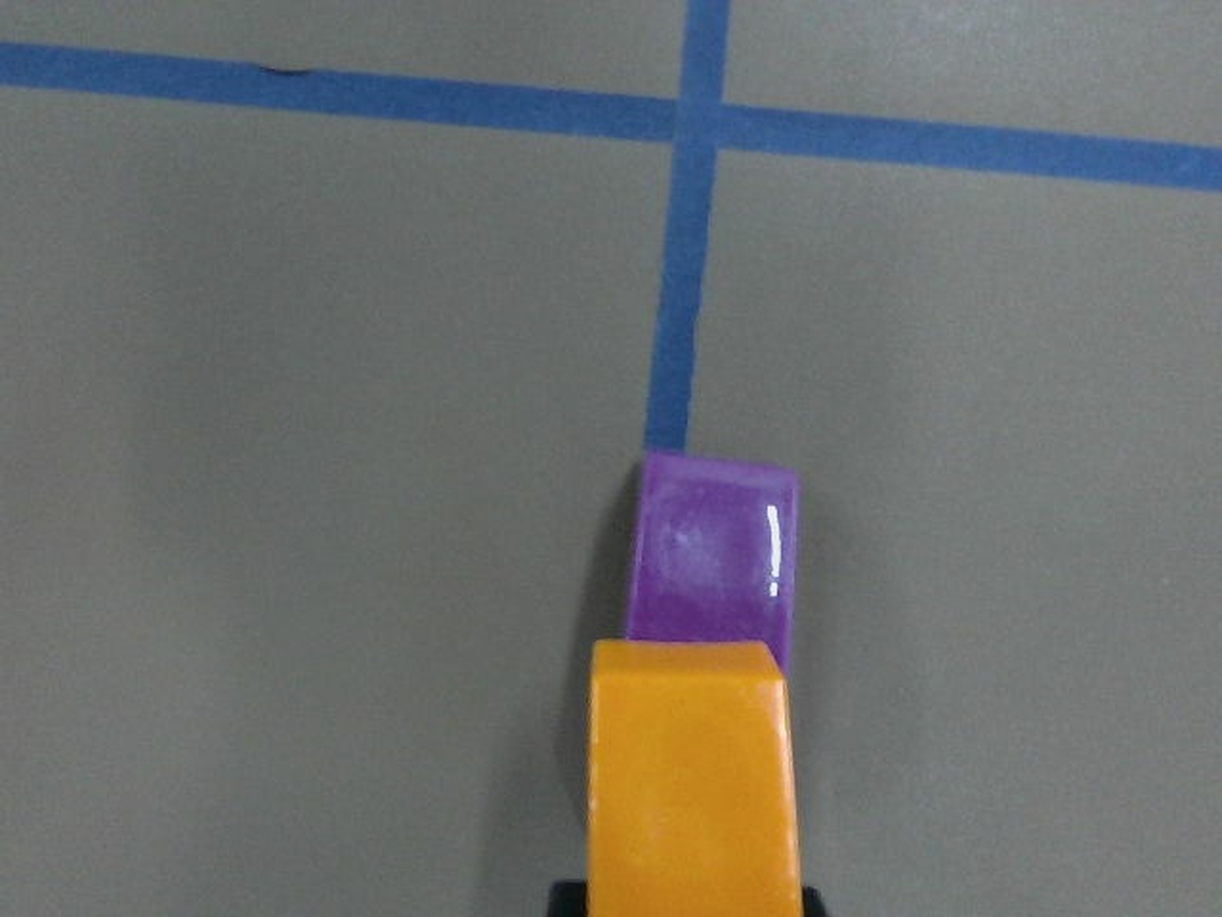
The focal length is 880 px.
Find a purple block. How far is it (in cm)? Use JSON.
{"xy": [715, 545], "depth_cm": 17.7}
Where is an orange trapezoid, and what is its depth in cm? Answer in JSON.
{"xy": [692, 776], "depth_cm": 13.7}
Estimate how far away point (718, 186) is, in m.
0.198
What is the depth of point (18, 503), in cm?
20.3
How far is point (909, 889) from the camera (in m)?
0.198
